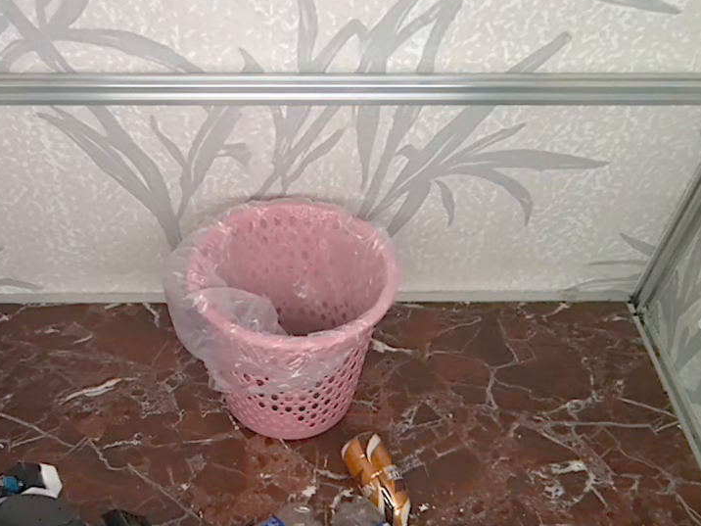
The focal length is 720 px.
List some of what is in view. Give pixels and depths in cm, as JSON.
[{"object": "pink perforated plastic bin", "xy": [285, 298], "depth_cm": 111.0}, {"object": "clear plastic bin liner", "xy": [259, 290], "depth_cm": 108.7}]
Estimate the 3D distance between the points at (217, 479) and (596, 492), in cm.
53.1
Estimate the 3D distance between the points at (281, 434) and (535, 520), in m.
0.37
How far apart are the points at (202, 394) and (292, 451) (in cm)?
17.2
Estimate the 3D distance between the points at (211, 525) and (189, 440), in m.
0.14
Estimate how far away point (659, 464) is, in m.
1.03
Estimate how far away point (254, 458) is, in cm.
104.1
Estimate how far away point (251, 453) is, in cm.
104.6
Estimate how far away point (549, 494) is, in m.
1.00
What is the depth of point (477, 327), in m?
1.21
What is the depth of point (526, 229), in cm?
119.5
